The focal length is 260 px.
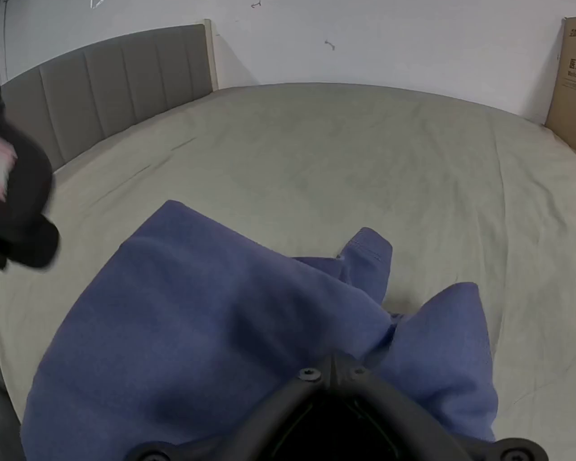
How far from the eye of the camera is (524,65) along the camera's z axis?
21.03 inches

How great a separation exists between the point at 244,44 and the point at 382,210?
1.19 meters

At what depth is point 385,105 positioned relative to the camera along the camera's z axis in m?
0.55

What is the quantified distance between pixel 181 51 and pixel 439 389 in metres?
1.29

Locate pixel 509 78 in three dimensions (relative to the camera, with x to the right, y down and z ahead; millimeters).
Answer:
(796, -615, 602)

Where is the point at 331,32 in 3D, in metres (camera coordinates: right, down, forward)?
(0.132, -0.802, 0.827)

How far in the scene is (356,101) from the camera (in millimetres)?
593

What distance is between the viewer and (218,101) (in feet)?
2.59

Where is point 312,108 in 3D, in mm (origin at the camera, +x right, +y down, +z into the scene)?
(45, -276, 539)

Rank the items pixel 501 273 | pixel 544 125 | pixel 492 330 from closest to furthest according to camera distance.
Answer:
pixel 492 330, pixel 501 273, pixel 544 125

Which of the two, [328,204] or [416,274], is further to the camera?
[328,204]

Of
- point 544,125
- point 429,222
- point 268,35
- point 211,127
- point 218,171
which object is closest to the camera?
point 429,222

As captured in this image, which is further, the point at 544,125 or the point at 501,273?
the point at 544,125

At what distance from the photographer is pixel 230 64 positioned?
108.2 centimetres

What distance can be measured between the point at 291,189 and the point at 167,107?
96.8 centimetres

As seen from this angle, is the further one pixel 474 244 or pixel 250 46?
pixel 250 46

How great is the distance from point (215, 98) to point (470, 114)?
2.887ft

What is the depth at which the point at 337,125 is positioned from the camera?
42.2 centimetres

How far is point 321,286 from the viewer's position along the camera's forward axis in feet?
0.44

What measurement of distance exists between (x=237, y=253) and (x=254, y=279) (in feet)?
0.06

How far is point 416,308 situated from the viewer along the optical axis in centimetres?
13.9

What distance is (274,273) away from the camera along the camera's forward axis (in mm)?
140

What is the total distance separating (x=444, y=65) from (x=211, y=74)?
1.05 m
